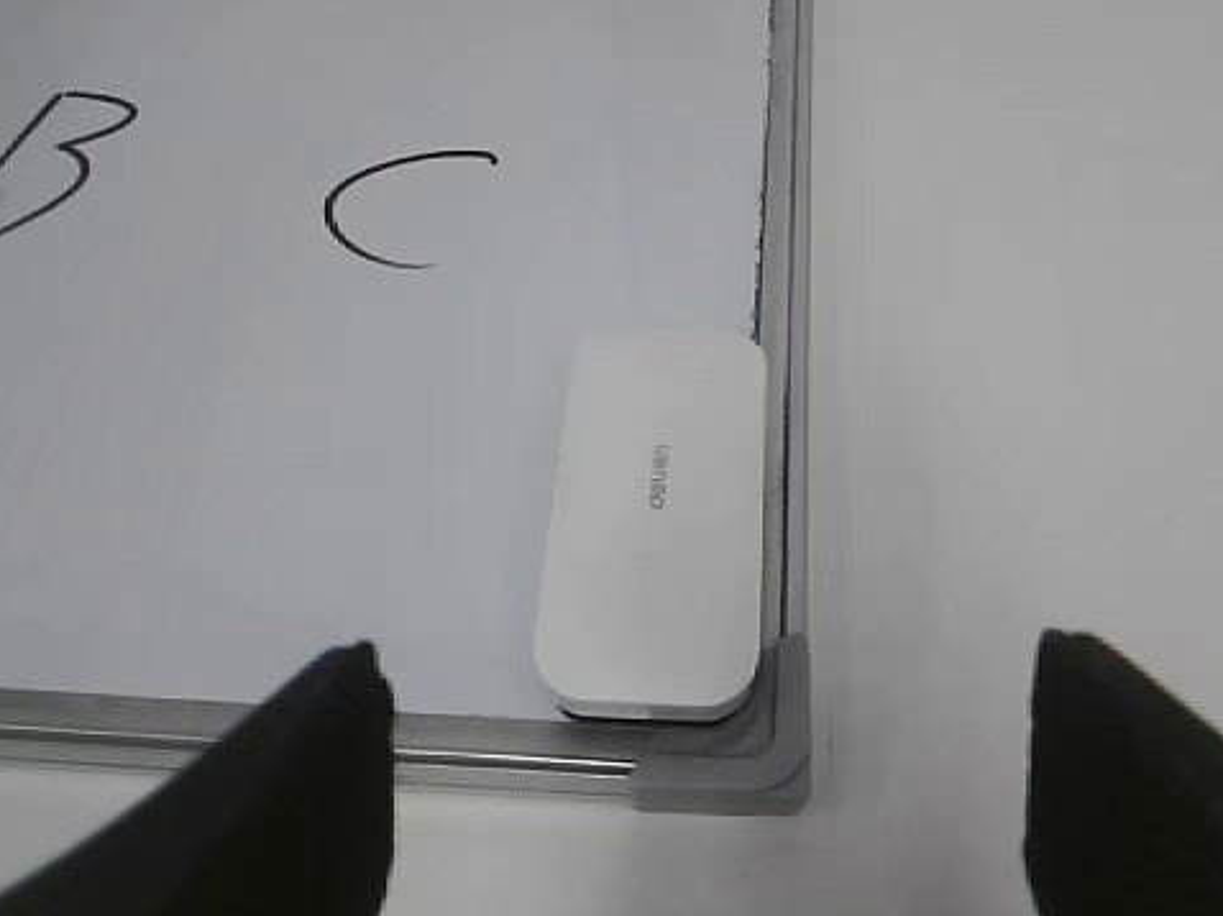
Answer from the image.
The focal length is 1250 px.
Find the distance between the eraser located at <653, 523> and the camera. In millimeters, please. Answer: Approximately 354 millimeters.
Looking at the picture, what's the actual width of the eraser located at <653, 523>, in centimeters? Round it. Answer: Somewhere near 6 centimeters.
